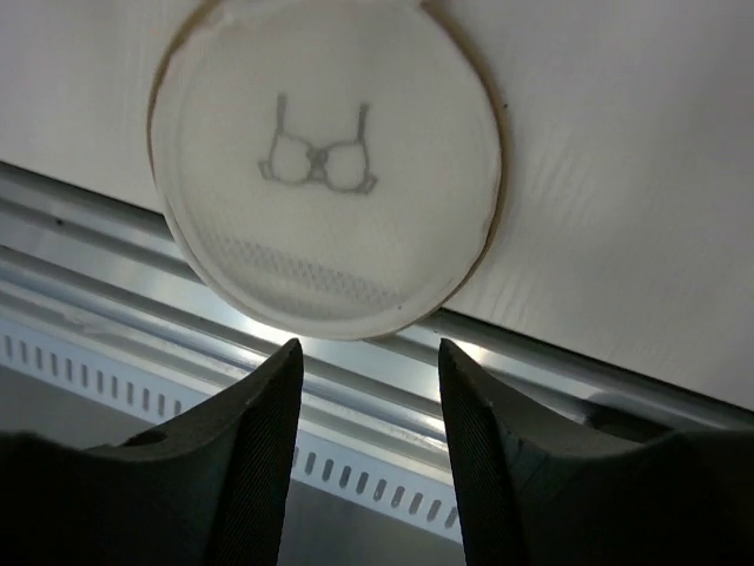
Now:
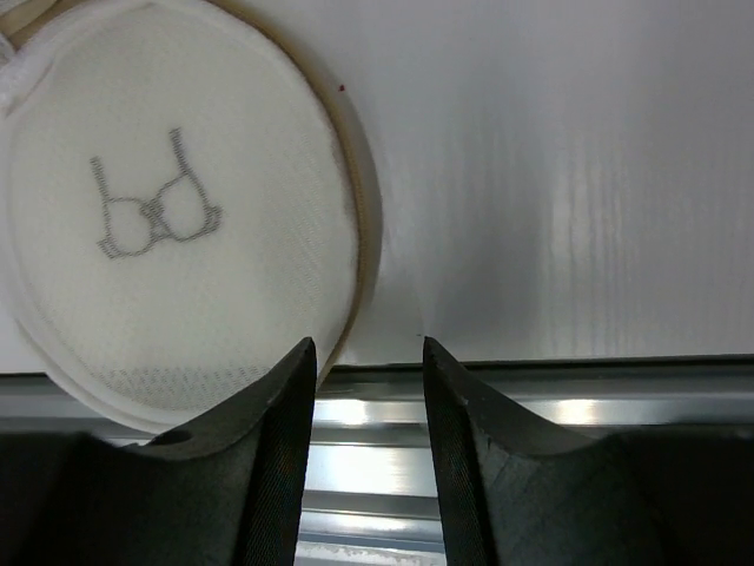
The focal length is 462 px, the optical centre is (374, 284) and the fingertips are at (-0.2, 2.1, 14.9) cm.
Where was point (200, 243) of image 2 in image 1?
[349, 198]
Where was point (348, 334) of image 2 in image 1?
[453, 294]
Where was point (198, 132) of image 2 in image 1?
[385, 116]
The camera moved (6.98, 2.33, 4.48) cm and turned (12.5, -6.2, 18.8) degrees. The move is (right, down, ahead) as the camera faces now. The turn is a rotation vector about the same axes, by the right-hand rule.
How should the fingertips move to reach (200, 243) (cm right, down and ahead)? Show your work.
Match in image 1: (349, 198)
Lens distortion: small
Without the rotation = (349, 198) rotated by (-12.5, 6.2, -18.8) degrees = (389, 302)
Shift in x = 389 - 200 = 189 px
Pixels from centre = 389 - 374 = 15 px
Depth = (focal length * move right - pixels from centre * move ahead) / shift = (462 * 6.98 - 15 * 4.48) / 189 = (3224.76 - 67.2) / 189 = 3157.56 / 189 = 16.7 cm
Right of the camera = (x - centre x) * depth / focal length = (200 - 374) * 16.7 / 462 = -6.3 cm
Down from the camera = (y - centre y) * depth / focal length = (243 - 284) * 16.7 / 462 = -1.5 cm
Offset = (right, down, depth) - fingertips = (-6.3, -1.5, 16.7) - (-0.2, 2.1, 14.9) = (-6.1, -3.6, 1.8) cm
Between the fingers? no
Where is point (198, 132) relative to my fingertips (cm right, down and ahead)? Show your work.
Match in image 1: (385, 116)
Lens distortion: small
Without the rotation = (385, 116) rotated by (-12.5, 6.2, -18.8) degrees = (396, 219)
Shift in x = 396 - 198 = 198 px
Pixels from centre = 396 - 374 = 22 px
Depth = (focal length * move right - pixels from centre * move ahead) / shift = (462 * 6.98 - 22 * 4.48) / 198 = (3224.76 - 98.56) / 198 = 3126.2 / 198 = 15.8 cm
Right of the camera = (x - centre x) * depth / focal length = (198 - 374) * 15.8 / 462 = -6.0 cm
Down from the camera = (y - centre y) * depth / focal length = (132 - 284) * 15.8 / 462 = -5.2 cm
Offset = (right, down, depth) - fingertips = (-6.0, -5.2, 15.8) - (-0.2, 2.1, 14.9) = (-5.8, -7.3, 0.9) cm
Between the fingers? no
